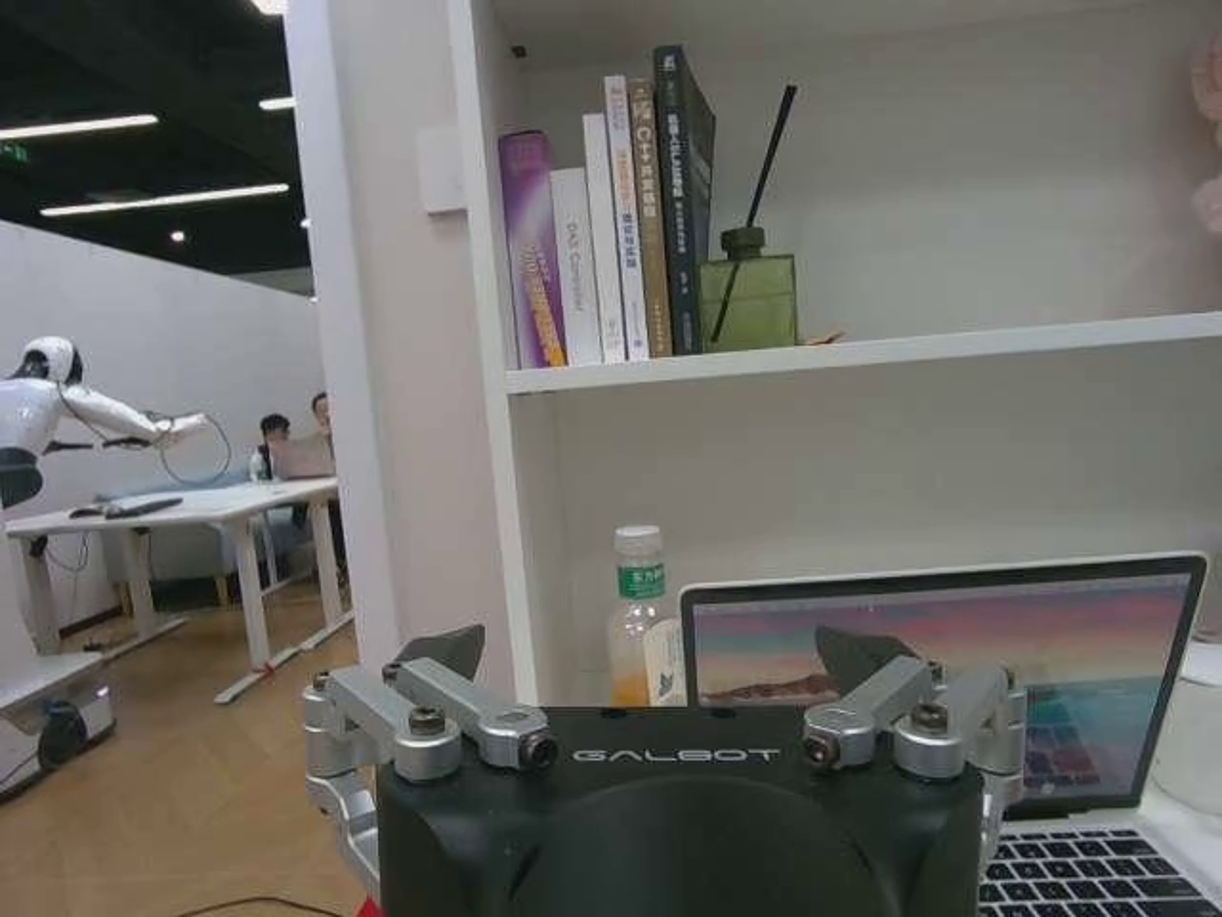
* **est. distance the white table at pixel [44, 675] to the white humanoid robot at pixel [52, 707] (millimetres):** 110
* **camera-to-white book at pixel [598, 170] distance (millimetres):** 633
